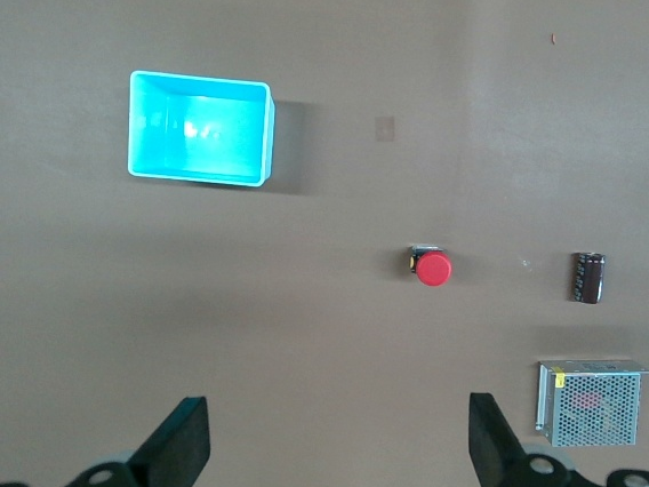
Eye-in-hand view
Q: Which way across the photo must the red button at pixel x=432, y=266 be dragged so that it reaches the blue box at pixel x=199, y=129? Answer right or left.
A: Left.
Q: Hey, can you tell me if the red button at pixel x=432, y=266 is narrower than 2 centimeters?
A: No.
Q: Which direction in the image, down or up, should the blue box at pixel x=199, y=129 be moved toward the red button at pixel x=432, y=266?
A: Down.
